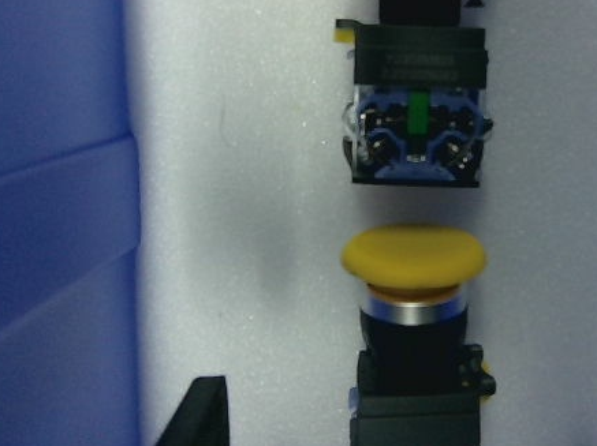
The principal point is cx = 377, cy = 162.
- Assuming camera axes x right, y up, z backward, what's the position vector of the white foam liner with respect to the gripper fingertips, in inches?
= (2.0, 2.1, -1.1)
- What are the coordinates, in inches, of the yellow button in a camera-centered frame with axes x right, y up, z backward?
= (0.4, -1.0, -6.5)
